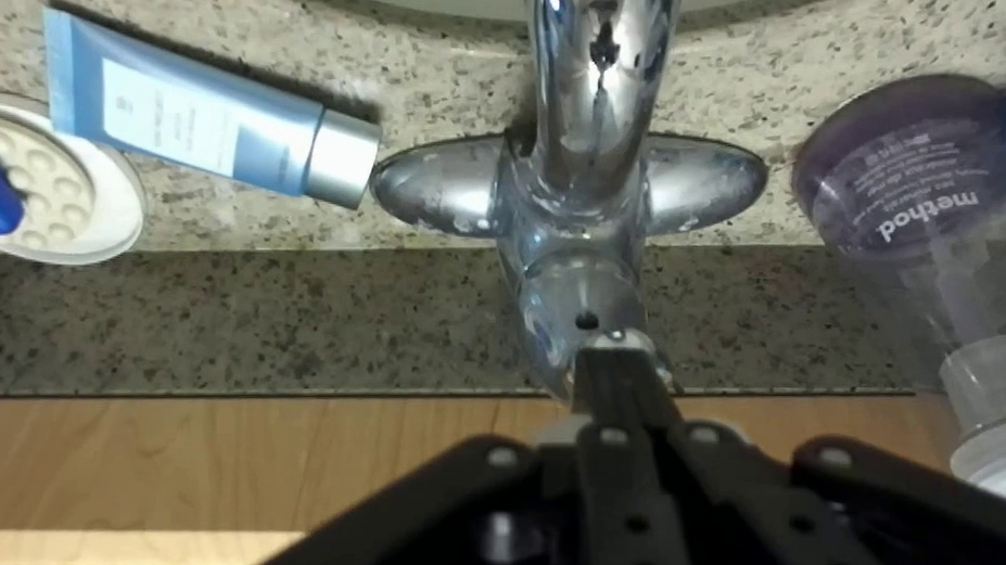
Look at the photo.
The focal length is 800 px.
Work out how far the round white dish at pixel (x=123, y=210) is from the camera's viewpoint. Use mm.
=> ~341 millimeters.
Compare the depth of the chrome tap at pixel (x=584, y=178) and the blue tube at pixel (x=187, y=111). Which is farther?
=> The blue tube.
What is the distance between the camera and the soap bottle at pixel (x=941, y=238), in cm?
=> ~26 centimeters.
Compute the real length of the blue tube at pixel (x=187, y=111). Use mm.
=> ~119 millimeters.
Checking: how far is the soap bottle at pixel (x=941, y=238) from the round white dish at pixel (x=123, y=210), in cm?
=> ~31 centimeters.
